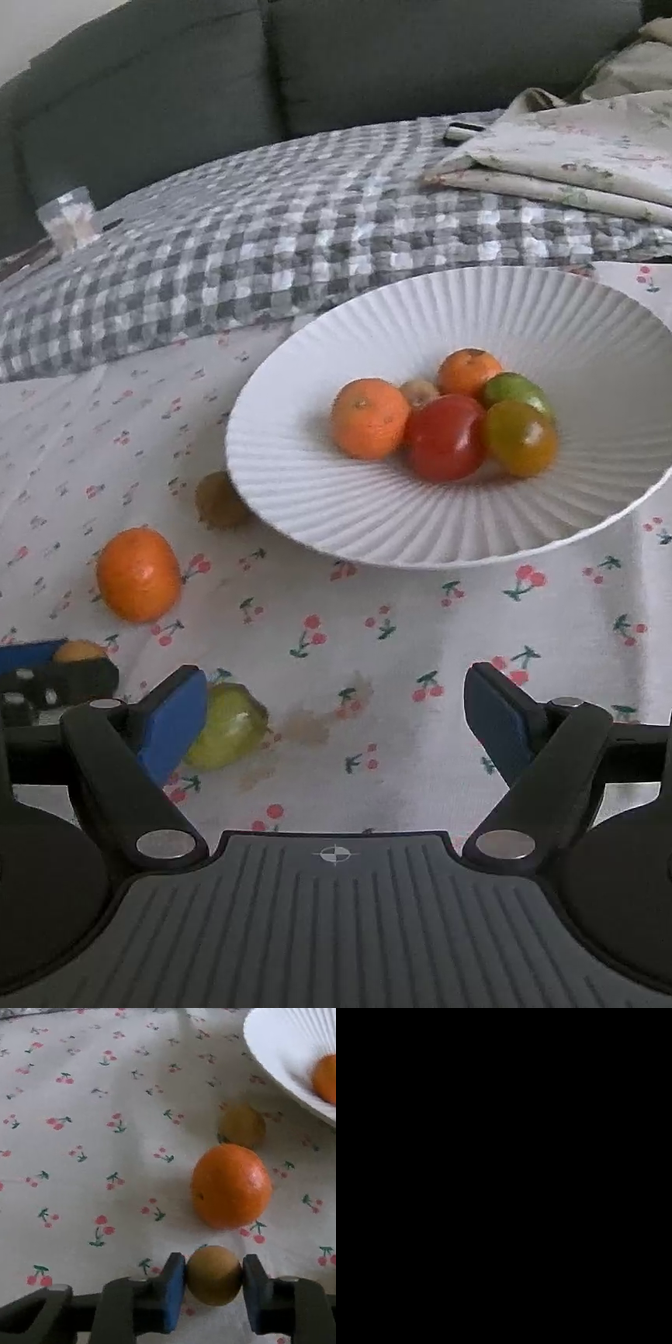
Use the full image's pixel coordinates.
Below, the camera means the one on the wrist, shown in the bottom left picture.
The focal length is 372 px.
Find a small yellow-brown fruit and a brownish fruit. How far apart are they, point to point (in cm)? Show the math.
Small yellow-brown fruit: pixel (213, 1275), depth ≈ 13.5 cm
Brownish fruit: pixel (242, 1126), depth ≈ 22.7 cm
Difference in the image plane ≈ 7.0 cm
Depth difference = 22.7 - 13.5 = 9.2 cm
Straight-line distance = √(difference in the image plane² + depth difference²) = √(7.0² + 9.2²) = 11.6 cm
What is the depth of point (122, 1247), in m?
0.18
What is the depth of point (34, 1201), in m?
0.19
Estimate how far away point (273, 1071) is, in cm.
23.1
